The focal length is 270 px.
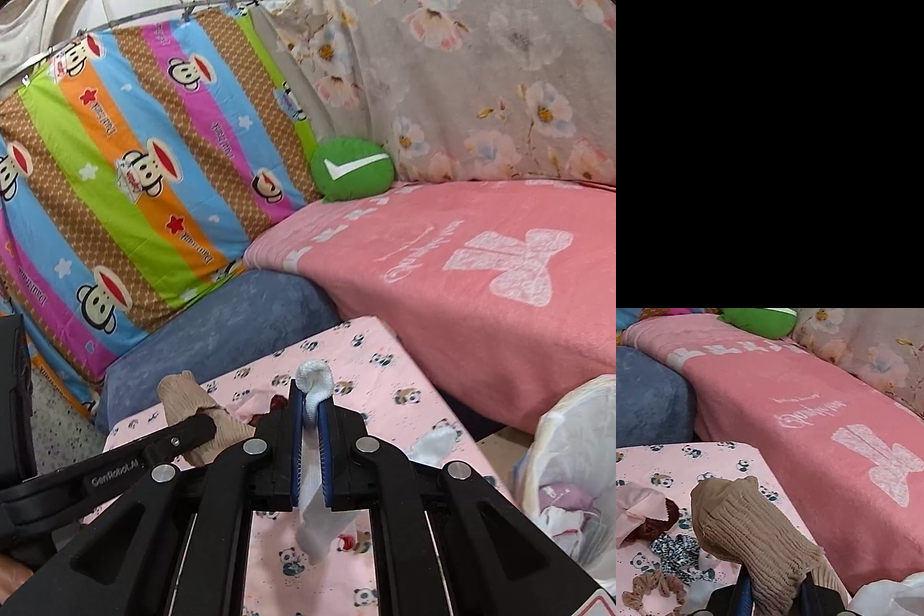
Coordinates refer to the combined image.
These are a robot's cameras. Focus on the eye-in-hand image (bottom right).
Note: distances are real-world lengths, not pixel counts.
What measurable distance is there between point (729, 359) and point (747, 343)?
0.212 m

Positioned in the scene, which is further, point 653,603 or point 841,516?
point 841,516

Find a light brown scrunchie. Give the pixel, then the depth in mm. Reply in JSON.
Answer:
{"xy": [657, 599], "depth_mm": 244}

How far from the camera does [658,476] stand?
14.94 inches

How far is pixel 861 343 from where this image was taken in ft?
3.161

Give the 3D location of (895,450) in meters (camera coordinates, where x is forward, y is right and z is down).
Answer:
(0.628, 0.318, -0.037)

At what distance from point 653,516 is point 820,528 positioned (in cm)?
34.8

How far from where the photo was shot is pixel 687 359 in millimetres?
665

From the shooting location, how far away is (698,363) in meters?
0.653

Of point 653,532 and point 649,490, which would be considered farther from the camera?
point 649,490

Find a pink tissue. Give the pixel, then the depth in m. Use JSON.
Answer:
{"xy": [629, 510], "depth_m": 0.266}

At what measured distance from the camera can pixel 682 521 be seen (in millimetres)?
334

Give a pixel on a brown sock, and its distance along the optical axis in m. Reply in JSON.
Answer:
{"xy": [745, 536], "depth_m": 0.099}

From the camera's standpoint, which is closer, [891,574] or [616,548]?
[616,548]

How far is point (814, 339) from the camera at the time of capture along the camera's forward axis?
1.089 m

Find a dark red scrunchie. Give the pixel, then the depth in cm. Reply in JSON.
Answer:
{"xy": [652, 525], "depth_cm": 28.4}

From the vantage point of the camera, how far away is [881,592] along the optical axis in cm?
13.9

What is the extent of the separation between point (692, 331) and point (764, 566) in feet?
3.035

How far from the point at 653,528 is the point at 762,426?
0.326 m

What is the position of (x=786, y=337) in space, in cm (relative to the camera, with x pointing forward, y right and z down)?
(115.3, 7.2, -58.3)

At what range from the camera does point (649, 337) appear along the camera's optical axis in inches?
29.14
